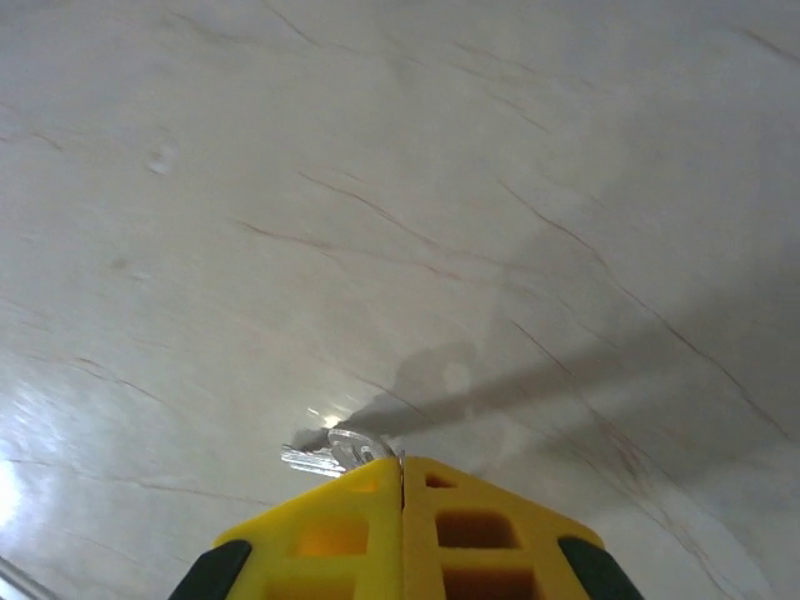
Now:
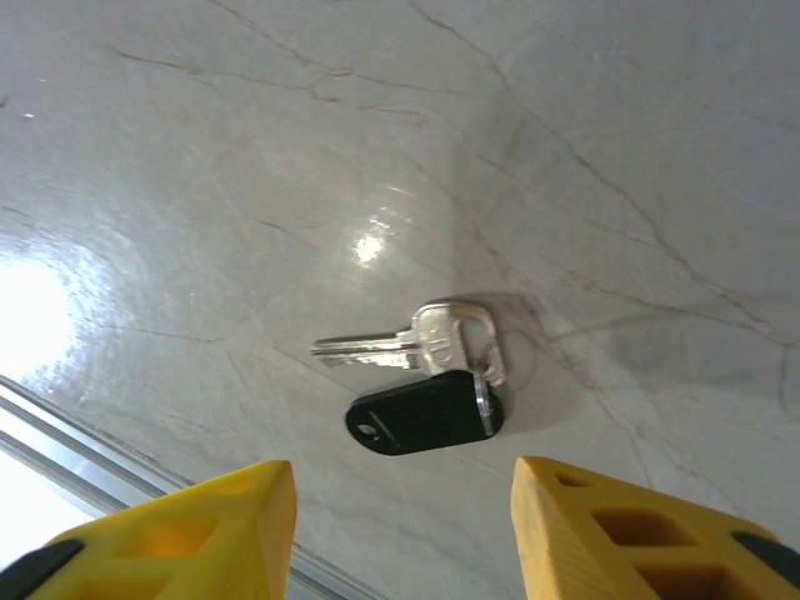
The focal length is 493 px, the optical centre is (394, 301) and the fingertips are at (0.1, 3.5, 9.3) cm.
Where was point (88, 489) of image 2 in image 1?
out of view
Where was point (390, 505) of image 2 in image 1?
out of view
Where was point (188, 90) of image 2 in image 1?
[313, 262]
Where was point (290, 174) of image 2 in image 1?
[401, 337]
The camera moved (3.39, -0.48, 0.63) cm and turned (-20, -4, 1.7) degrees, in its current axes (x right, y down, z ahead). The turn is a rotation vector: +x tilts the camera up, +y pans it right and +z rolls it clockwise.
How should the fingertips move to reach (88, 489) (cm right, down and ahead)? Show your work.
Match in image 1: out of view, so can't triangulate
Estimated depth ~ 23.7 cm
Right of the camera ~ -14.9 cm
Down from the camera ~ 9.1 cm
From the fingertips = (right, down, depth) - fingertips = (-14.9, 9.1, 23.7) - (0.1, 3.5, 9.3) = (-15.0, 5.6, 14.4) cm
Between the fingers? no
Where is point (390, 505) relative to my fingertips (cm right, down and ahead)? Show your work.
Match in image 1: out of view, so can't triangulate
Estimated depth ~ 16.1 cm
Right of the camera = (x - centre x) * depth / focal length = (390 - 394) * 16.1 / 493 = -0.1 cm
Down from the camera = (y - centre y) * depth / focal length = (505 - 301) * 16.1 / 493 = 6.7 cm
From the fingertips = (right, down, depth) - fingertips = (-0.1, 6.7, 16.1) - (0.1, 3.5, 9.3) = (-0.2, 3.2, 6.8) cm
Between the fingers? no
